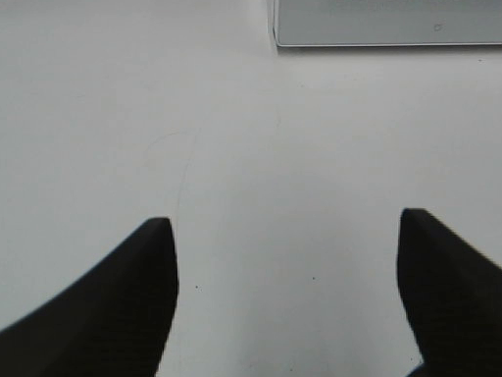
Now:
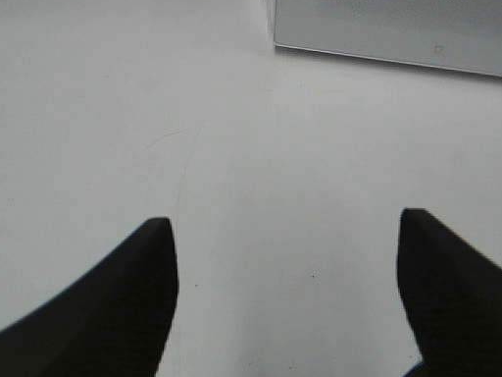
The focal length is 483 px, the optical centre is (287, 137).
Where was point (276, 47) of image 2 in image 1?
[279, 47]
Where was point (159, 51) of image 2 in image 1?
[159, 51]
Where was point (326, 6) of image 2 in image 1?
[327, 6]
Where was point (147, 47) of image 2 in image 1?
[147, 47]
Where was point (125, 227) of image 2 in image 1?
[125, 228]
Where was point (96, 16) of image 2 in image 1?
[96, 15]
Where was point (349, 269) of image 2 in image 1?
[350, 270]
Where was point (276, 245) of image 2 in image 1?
[276, 246]
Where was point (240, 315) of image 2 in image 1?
[240, 317]
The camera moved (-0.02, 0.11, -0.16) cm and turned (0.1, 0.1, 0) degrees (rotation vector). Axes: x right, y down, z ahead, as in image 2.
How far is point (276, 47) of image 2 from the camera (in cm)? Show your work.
Same point in image 1: (279, 47)
Lens distortion: small
Without the rotation = (279, 47) rotated by (-0.1, -0.1, 0) degrees = (278, 48)
Disparity in x = 278 - 276 = 2 px, too small to triangulate
Estimated depth ~ 51.9 cm
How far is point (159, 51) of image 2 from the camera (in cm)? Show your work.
Same point in image 1: (159, 51)
Lens distortion: small
Without the rotation = (159, 51) rotated by (-0.1, -0.1, 0) degrees = (158, 52)
Disparity in x = 158 - 159 = -1 px, too small to triangulate
Estimated depth ~ 51.1 cm
